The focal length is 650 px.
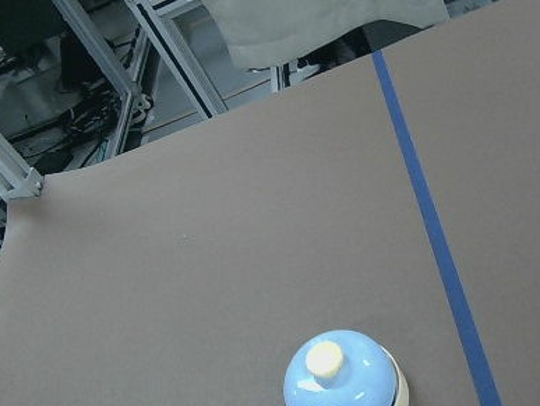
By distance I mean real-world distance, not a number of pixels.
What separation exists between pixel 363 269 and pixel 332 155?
0.428 ft

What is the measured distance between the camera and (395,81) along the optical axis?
22.00 inches

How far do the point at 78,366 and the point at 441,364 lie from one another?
10.60 inches

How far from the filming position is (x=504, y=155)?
0.44 meters

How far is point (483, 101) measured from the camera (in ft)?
1.61

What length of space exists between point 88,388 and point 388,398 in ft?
0.76

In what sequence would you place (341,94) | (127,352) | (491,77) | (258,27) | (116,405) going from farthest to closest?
(258,27)
(341,94)
(491,77)
(127,352)
(116,405)

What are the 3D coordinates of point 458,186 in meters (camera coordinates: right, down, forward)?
(0.129, -0.011, 0.439)

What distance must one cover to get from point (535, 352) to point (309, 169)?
0.801 feet

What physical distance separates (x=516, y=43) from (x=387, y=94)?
0.370 feet

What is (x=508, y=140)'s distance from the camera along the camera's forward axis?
44.8cm

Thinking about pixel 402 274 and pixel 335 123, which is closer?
pixel 402 274

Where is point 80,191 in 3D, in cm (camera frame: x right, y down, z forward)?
(-19.2, -1.2, 66.5)

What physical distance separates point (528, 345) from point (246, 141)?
0.33m

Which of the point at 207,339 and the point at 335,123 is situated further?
the point at 335,123

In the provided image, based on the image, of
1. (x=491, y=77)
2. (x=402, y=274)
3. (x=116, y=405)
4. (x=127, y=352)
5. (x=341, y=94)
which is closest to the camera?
(x=402, y=274)

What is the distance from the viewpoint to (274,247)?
1.576ft

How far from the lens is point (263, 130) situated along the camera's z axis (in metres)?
0.60

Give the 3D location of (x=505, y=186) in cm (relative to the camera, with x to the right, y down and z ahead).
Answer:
(15.5, -1.1, 42.0)

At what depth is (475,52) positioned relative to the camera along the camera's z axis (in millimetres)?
536

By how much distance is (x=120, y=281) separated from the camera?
53.5 centimetres

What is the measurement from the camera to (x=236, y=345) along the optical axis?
1.412 feet

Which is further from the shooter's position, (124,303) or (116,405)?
(124,303)
